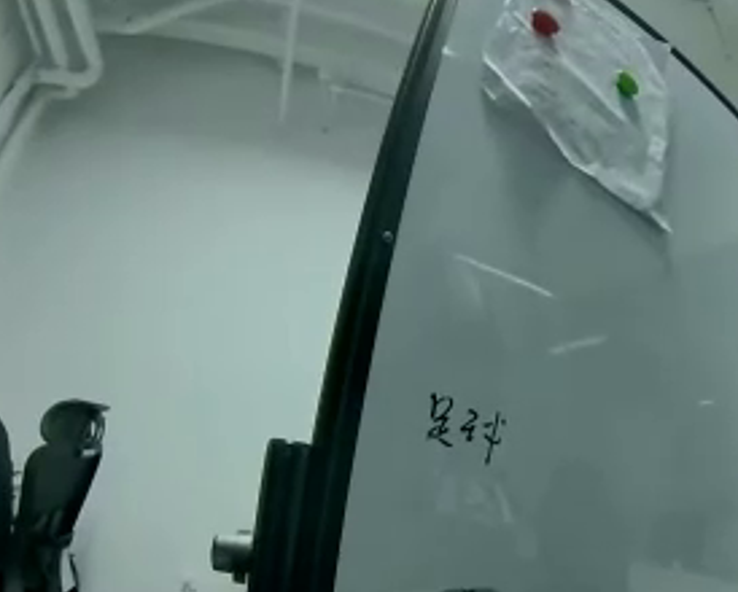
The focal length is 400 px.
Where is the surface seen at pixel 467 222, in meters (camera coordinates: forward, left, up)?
(0.241, -0.057, 0.046)

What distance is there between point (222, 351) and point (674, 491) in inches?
82.11

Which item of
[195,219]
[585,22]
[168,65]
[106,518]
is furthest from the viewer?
[168,65]

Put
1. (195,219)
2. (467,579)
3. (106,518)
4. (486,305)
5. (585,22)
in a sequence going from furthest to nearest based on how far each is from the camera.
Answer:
(195,219) > (106,518) > (585,22) > (486,305) > (467,579)

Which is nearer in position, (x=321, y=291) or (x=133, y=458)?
(x=133, y=458)

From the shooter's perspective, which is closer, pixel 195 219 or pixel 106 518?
pixel 106 518

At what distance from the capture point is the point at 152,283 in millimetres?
2091

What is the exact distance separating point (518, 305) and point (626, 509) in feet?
0.533

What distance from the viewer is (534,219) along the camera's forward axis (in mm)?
257

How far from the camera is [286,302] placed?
7.338 ft

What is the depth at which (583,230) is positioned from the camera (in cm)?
26.8

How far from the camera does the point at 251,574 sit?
14.9cm

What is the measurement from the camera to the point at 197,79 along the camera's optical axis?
8.401 feet

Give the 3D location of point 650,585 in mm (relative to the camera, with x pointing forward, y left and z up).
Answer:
(196, -198, -206)

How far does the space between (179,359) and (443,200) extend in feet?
6.723

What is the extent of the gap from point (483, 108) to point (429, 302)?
0.153 meters

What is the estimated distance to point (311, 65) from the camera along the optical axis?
267.1cm

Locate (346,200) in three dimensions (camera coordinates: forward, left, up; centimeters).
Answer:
(253.5, 14.4, 57.5)

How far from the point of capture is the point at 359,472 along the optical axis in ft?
0.597

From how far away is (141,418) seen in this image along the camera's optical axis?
6.099ft

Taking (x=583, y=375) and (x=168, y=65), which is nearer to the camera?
(x=583, y=375)

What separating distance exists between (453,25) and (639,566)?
1.412 ft

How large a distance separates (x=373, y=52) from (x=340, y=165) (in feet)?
2.510
